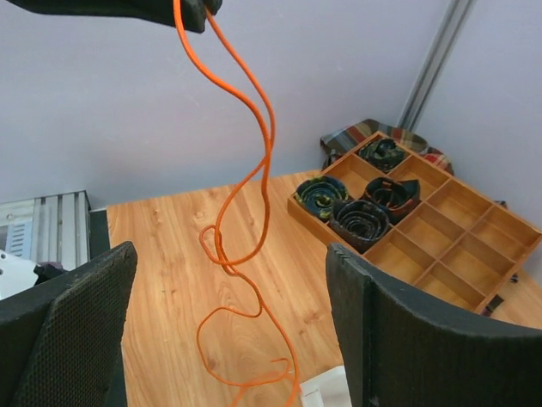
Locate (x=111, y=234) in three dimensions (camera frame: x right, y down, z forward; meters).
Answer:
(-0.285, 0.055, 0.641)

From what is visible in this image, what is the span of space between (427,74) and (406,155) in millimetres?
196

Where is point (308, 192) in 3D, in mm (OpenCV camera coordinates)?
(69, -21, 692)

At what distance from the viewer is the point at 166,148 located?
704 mm

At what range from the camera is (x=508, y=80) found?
66.7cm

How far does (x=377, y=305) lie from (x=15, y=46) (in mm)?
605

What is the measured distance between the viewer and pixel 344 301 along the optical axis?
123 mm

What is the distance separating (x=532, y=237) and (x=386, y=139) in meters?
0.30

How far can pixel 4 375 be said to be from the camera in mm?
64

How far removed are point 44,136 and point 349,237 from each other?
539 mm

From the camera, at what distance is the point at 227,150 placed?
76.2cm

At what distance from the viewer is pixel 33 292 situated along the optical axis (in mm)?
88

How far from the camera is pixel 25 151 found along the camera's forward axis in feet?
1.97

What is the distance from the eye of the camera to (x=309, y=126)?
0.80m

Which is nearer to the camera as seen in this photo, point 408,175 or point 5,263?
point 5,263

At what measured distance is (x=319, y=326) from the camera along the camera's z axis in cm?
57.0

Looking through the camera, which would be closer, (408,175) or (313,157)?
(408,175)

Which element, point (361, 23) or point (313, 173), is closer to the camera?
point (361, 23)

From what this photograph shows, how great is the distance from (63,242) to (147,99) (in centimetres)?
28.6

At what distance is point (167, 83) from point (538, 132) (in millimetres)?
625

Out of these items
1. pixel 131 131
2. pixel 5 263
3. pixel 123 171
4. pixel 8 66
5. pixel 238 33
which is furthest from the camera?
pixel 123 171

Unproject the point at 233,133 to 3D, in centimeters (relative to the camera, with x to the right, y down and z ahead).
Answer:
(-7.6, -14.0, 73.9)

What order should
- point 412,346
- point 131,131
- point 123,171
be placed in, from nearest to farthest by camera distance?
1. point 412,346
2. point 131,131
3. point 123,171
